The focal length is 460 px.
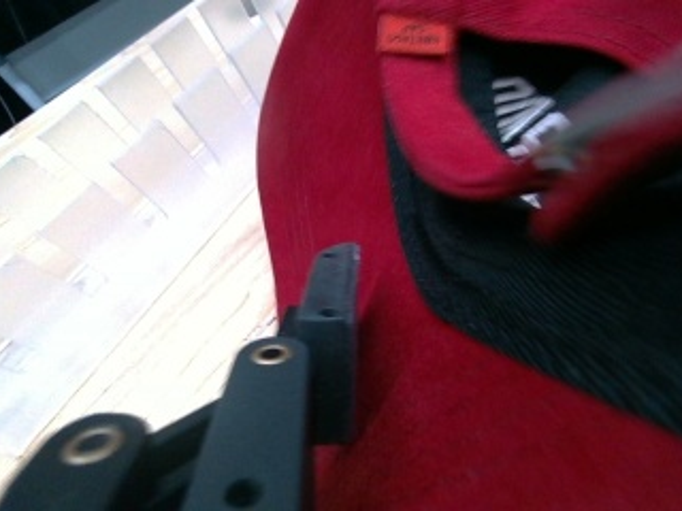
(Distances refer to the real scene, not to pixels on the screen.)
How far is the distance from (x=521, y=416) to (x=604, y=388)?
1.5 cm

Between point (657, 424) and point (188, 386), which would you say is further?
point (188, 386)

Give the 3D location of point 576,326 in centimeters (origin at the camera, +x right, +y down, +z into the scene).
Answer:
(4.5, 1.4, 8.5)

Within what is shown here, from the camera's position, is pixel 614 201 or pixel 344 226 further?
pixel 344 226

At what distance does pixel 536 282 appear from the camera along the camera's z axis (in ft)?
0.308

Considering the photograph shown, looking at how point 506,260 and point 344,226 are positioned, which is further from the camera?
point 344,226

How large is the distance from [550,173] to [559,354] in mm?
40

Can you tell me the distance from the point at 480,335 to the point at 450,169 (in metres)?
0.046

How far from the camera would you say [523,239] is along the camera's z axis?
4.18 inches

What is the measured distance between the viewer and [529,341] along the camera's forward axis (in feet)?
0.287

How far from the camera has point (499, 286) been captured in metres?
0.097

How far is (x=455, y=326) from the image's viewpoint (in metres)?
0.099

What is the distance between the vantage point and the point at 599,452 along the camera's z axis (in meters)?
0.074

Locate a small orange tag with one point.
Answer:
(408, 35)

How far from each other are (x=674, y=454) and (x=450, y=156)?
0.273ft

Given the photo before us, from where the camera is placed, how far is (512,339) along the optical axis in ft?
0.293

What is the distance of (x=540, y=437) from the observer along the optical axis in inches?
3.12

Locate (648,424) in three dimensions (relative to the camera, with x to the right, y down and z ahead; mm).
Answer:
(51, 28, 73)
